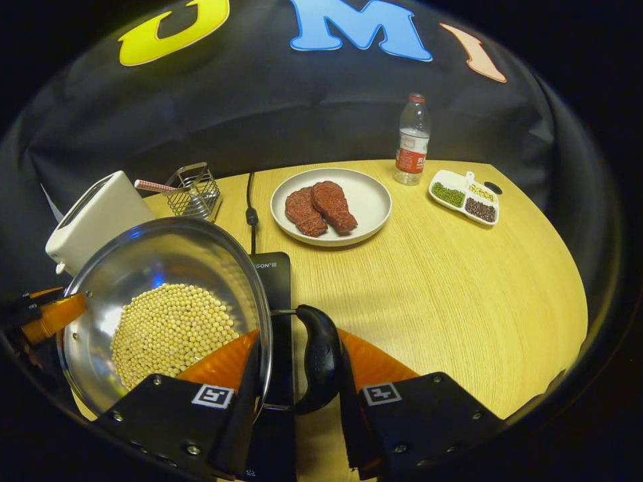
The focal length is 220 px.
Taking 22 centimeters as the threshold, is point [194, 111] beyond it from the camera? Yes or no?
Yes.

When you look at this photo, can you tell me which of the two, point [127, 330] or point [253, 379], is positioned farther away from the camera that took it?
Point [127, 330].

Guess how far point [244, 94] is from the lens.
33.4 centimeters.

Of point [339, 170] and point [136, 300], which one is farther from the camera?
Point [339, 170].

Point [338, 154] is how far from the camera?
49.6 centimeters.

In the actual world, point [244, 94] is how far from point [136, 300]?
47.2 centimeters.

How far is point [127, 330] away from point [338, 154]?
56.7 centimeters.

